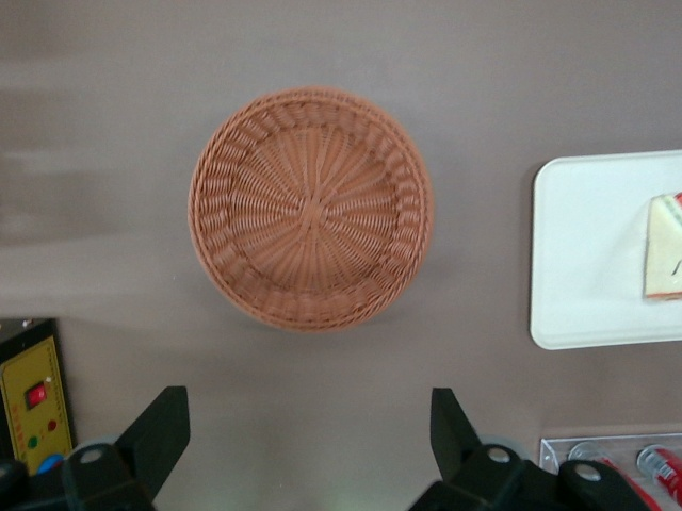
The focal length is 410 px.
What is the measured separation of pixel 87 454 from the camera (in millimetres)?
105

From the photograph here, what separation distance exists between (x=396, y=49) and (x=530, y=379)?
492 millimetres

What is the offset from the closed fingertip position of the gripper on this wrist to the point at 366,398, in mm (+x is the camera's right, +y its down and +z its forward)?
(44, 149, 439)

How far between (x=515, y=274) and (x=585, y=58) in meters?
0.288

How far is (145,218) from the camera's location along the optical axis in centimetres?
54.5

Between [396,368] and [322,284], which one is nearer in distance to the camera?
[322,284]

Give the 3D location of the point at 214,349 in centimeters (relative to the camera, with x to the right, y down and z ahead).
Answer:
(-18.2, 12.5, 58.3)

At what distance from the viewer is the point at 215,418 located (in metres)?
0.603

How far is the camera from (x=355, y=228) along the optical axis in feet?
1.774

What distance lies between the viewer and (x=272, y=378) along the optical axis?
59.3 cm

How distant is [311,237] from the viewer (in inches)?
21.36

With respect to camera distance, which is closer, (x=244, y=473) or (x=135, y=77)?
(x=135, y=77)

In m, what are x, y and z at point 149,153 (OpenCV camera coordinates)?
(-0.250, -0.138, 0.529)

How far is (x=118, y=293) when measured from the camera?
0.563 metres

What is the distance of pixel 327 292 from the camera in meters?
0.555

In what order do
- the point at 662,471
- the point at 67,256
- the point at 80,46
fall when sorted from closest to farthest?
the point at 80,46, the point at 67,256, the point at 662,471

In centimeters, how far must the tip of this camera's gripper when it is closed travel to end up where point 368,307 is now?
36.1

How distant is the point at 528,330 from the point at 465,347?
93mm

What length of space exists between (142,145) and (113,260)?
6.26 inches

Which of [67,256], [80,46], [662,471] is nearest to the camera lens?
[80,46]

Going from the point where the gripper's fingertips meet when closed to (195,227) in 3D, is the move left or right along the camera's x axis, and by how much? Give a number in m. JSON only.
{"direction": "left", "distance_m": 0.166}

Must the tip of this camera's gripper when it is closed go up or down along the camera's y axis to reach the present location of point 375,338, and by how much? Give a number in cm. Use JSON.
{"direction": "down", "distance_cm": 5.6}

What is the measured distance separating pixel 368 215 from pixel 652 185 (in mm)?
384

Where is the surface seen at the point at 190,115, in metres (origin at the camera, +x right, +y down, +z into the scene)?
(-0.195, -0.184, 0.521)

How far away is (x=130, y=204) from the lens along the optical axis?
54.1 cm

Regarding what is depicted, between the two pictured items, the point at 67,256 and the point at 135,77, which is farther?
the point at 67,256

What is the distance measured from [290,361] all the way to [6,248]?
408mm
